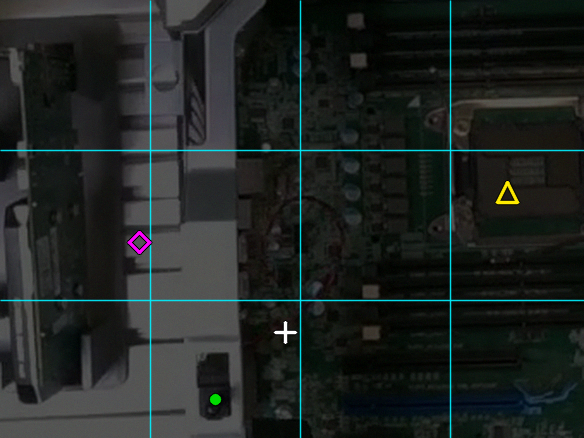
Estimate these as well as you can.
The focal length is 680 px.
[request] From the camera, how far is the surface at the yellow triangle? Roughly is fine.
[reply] 14 inches
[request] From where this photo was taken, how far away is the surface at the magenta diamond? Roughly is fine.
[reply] 15 inches
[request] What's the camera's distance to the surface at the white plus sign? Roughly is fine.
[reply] 14 inches
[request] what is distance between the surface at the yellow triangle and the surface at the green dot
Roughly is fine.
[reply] 9 inches
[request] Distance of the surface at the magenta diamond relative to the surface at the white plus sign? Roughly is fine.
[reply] 4 inches
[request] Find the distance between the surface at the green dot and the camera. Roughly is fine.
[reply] 8 inches
